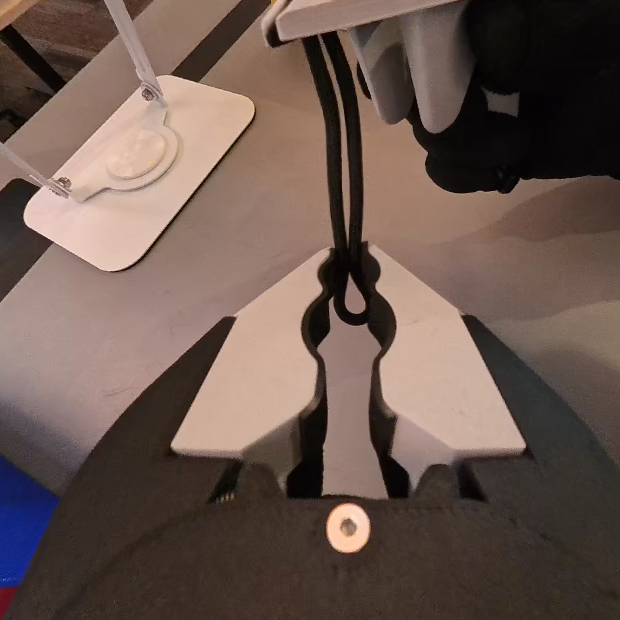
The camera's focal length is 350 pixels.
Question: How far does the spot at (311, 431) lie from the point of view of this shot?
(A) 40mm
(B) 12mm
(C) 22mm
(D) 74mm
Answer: (D)

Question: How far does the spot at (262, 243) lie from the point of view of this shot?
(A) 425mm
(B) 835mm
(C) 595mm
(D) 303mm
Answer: (D)

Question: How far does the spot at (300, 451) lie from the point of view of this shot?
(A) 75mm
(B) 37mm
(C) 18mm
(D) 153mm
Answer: (A)

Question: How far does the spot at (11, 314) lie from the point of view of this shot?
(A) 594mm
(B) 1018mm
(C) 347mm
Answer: (C)

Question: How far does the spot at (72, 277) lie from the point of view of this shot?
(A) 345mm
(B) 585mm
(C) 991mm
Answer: (A)

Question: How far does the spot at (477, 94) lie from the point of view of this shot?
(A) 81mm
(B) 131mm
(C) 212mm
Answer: (B)

